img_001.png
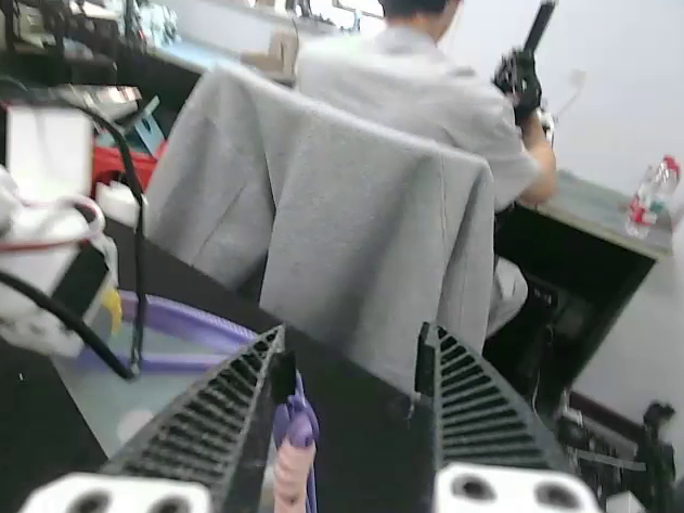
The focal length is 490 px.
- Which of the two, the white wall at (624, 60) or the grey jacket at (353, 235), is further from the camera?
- The white wall is more distant.
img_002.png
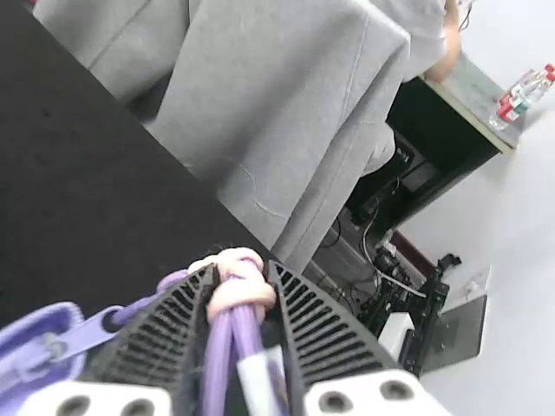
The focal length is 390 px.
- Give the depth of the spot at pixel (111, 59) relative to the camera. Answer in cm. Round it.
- Estimated at 52 cm.
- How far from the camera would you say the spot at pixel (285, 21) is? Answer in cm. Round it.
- It's about 45 cm away.
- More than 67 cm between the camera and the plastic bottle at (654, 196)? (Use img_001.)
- yes
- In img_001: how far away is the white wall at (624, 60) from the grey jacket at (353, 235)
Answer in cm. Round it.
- Estimated: 136 cm.
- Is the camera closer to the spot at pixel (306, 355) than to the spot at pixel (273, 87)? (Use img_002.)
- yes
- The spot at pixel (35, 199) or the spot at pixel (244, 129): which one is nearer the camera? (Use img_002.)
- The spot at pixel (35, 199).
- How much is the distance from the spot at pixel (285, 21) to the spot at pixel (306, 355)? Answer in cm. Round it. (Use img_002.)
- I'd say 43 cm.
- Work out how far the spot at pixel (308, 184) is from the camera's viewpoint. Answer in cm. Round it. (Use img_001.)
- Estimated at 62 cm.
